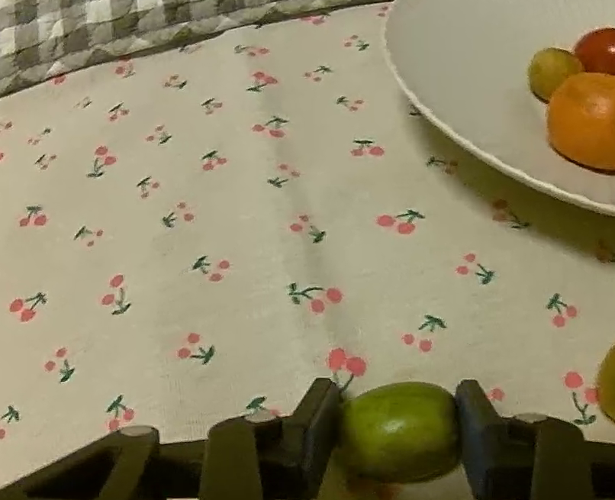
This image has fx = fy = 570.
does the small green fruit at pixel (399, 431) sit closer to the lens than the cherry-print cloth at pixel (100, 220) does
Yes.
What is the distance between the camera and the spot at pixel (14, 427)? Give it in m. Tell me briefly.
0.169 m or so.
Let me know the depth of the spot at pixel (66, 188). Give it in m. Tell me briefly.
Roughly 0.240 m from the viewpoint.
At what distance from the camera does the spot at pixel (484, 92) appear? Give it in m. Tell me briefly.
Close to 0.233 m.
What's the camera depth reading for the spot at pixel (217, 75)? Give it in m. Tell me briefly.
About 0.280 m from the camera.
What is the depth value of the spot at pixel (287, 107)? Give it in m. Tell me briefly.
It's roughly 0.259 m from the lens.
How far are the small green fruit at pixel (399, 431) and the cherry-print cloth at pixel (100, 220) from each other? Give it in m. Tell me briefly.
About 0.152 m, straight-line.
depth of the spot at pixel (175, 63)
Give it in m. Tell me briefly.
Somewhere near 0.291 m.
